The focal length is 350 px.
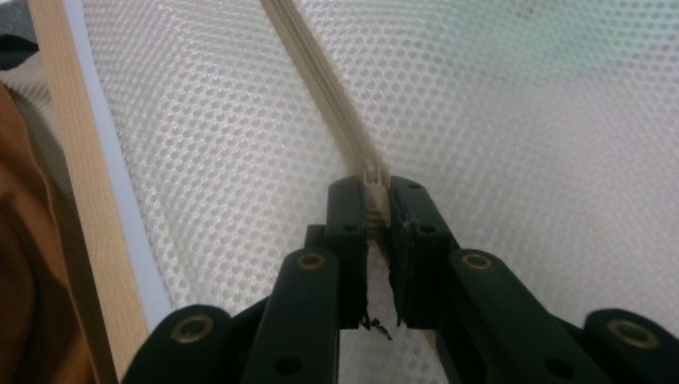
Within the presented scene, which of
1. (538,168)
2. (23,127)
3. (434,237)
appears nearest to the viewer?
(434,237)

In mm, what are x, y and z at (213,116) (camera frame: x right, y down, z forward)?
(-44, -27, 123)

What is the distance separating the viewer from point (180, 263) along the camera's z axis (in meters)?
0.11

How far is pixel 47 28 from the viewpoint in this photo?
180 mm

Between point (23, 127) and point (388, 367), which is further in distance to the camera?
point (23, 127)

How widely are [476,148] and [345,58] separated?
0.196 ft

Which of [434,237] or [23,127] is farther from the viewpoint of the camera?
[23,127]

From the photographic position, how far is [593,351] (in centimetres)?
5.6

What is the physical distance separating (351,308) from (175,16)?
14.9 centimetres

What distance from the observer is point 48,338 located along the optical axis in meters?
0.18

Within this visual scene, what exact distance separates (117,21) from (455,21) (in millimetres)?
151

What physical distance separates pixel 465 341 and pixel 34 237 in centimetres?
22.6

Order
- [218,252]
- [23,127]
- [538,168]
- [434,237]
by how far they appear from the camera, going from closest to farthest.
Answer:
[434,237], [218,252], [538,168], [23,127]

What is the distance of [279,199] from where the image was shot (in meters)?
0.11

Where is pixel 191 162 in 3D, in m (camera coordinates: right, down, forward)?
(-0.051, -0.010, 0.119)

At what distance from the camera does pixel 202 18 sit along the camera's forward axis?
0.15 meters

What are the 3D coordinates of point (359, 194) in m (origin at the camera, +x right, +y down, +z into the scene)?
(0.005, 0.001, 0.093)

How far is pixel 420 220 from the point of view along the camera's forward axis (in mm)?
78

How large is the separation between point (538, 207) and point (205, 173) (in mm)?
108

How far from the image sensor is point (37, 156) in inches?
7.87

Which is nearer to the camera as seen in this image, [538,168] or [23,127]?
[538,168]

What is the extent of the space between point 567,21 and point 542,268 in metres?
0.10

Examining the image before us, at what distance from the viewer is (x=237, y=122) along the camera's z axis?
12.2 centimetres
